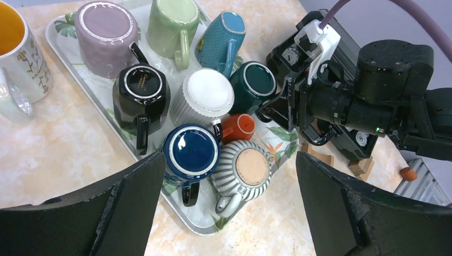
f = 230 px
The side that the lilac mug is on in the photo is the left.
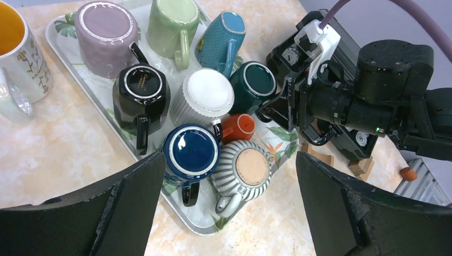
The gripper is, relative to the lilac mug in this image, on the right.
